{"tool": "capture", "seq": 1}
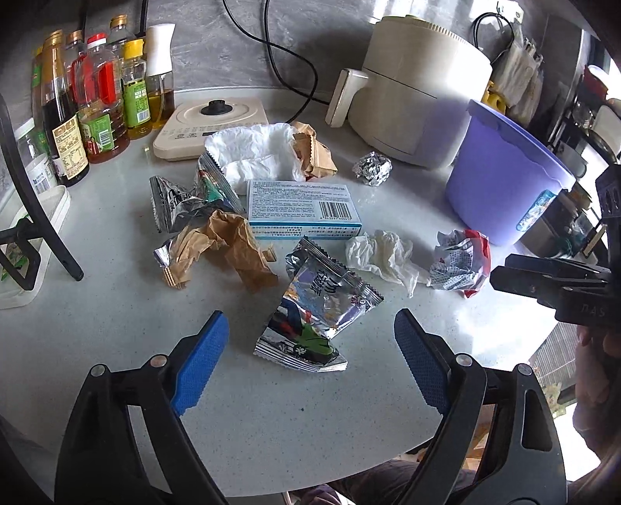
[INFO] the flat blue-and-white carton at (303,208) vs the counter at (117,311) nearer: The counter.
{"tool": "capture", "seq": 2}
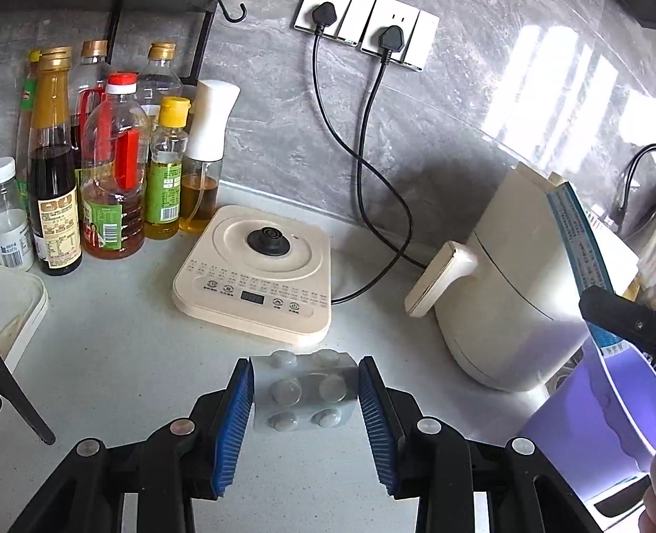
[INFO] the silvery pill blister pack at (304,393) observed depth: 0.12 meters.
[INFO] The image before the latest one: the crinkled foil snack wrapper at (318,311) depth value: 0.14 meters.
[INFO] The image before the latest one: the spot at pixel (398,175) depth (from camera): 0.35 meters.
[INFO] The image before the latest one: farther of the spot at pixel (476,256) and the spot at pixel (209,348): The spot at pixel (476,256).
